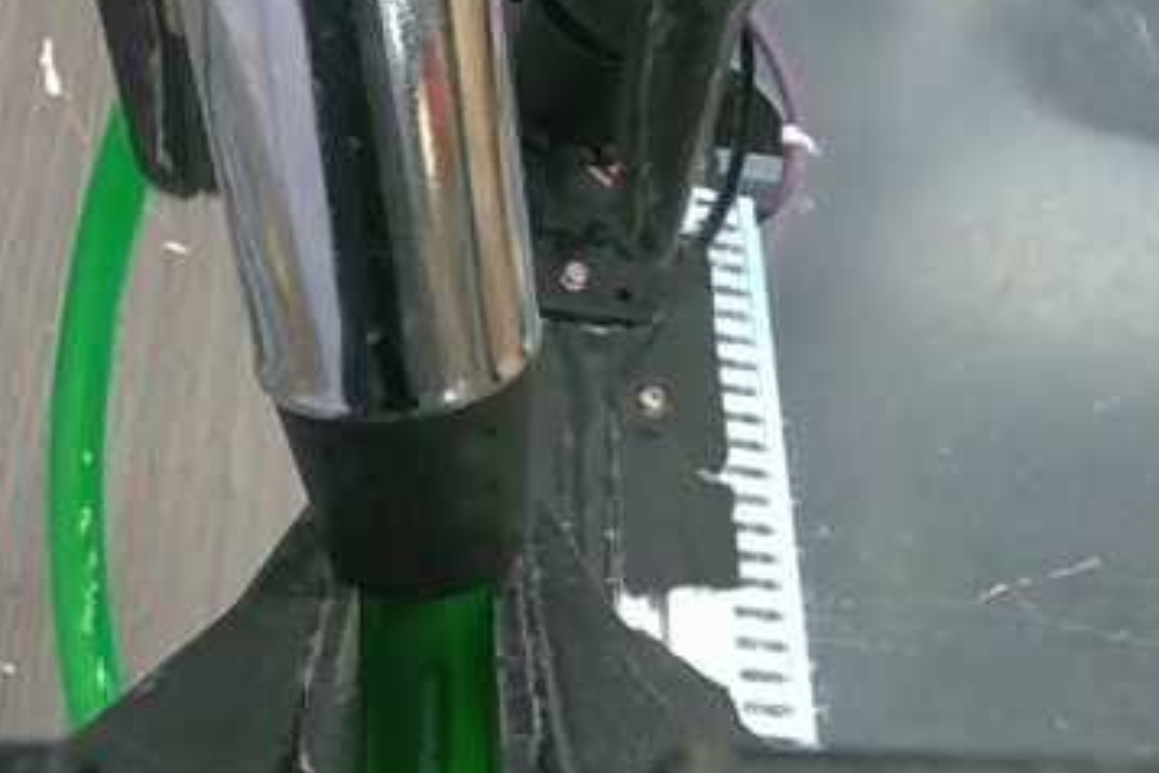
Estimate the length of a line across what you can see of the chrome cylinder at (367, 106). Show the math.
Real span ≈ 2.0 cm
Edge pixels: (209, 127), (508, 88)
Span in the image = √((508 - 209)² + (127 - 88)²) = 302 px
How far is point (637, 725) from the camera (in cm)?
8.2
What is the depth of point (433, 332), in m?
0.098
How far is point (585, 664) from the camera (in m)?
0.093
